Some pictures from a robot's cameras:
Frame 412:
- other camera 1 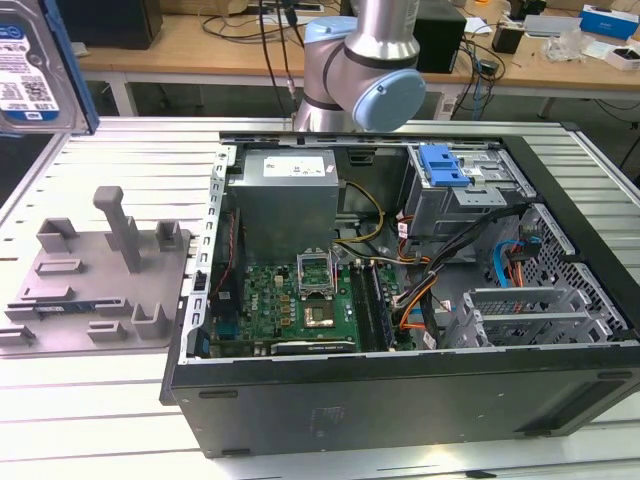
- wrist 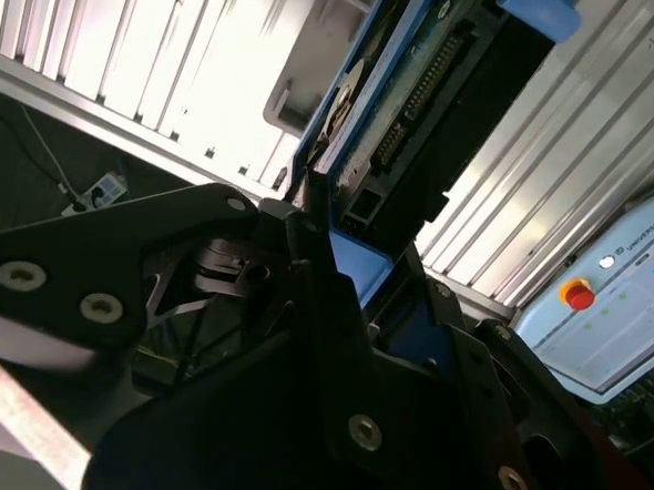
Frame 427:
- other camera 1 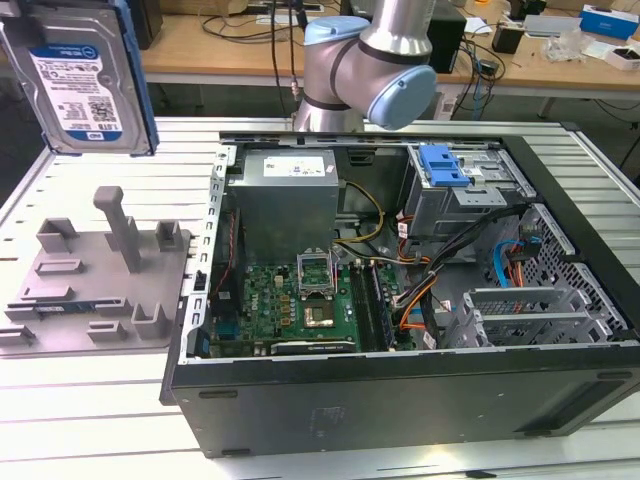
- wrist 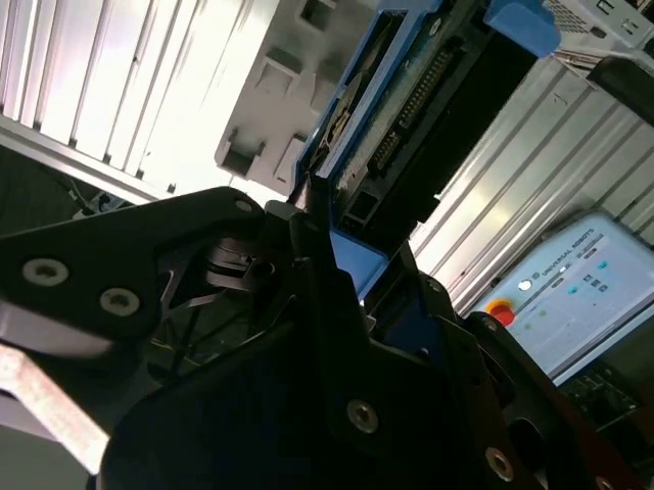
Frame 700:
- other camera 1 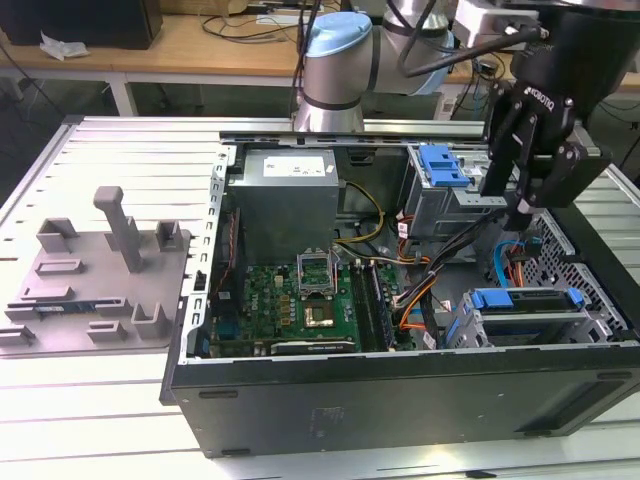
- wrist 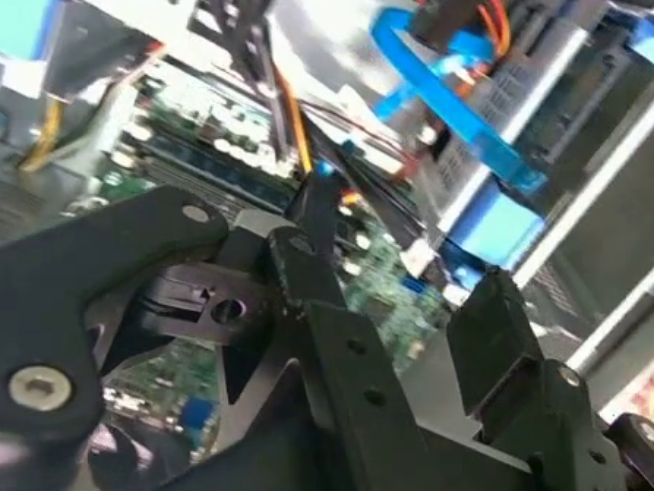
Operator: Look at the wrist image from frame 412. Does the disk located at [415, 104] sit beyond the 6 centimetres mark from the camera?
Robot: yes
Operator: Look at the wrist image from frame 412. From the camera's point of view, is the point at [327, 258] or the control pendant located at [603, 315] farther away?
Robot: control pendant located at [603, 315]
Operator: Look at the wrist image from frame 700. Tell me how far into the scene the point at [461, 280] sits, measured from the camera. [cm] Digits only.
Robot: 22.9
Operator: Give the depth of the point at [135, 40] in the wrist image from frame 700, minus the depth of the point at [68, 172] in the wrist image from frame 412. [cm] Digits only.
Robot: -107.1
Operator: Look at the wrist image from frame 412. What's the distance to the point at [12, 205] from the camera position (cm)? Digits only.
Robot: 138.8
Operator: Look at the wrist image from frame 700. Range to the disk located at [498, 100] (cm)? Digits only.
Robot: 24.0
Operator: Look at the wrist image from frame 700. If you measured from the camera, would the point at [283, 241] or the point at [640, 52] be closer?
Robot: point at [283, 241]
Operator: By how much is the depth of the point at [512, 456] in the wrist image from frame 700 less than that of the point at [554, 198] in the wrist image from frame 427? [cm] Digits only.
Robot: 42.2
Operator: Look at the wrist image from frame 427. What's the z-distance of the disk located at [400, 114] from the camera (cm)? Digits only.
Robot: 11.9
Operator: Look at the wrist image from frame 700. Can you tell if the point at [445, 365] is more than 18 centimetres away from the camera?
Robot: yes
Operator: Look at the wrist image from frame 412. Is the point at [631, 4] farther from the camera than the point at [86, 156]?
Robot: no
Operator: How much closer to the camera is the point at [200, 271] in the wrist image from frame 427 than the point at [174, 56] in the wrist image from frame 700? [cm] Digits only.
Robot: 23.5
